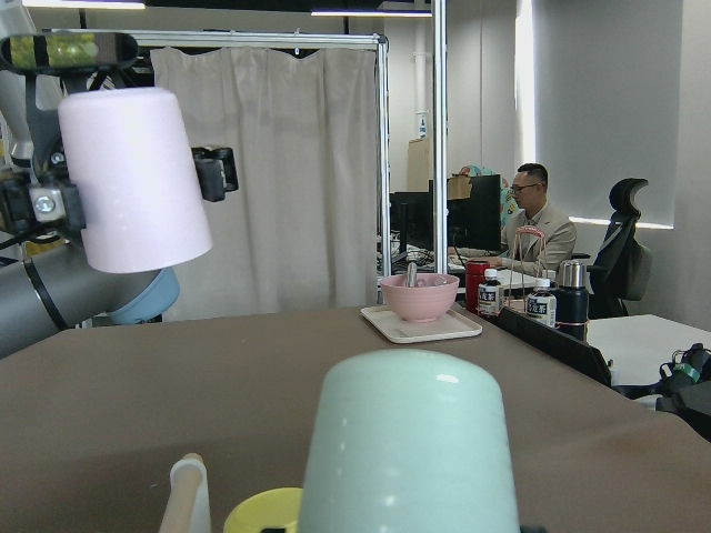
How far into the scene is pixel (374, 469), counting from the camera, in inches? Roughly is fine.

5 inches

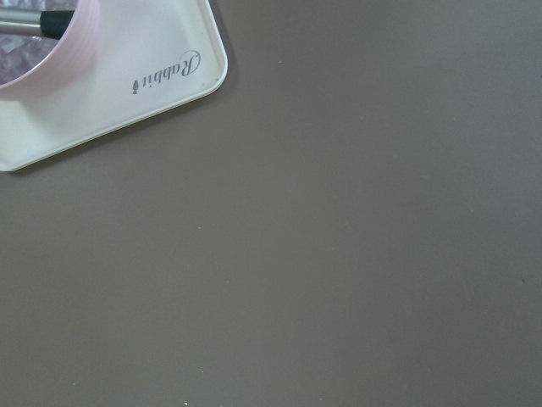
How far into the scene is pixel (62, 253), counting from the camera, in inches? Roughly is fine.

17 inches

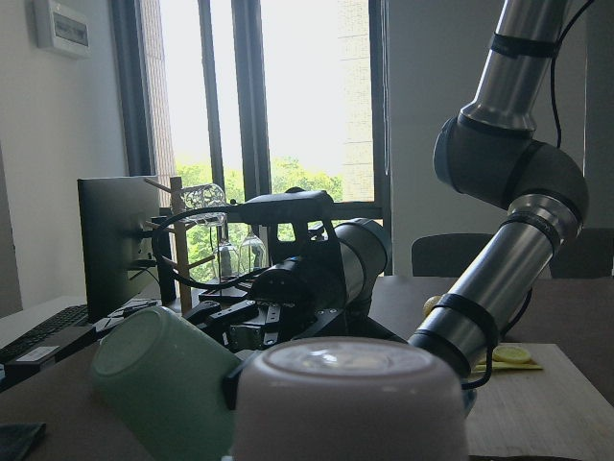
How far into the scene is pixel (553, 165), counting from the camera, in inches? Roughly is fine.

21 inches

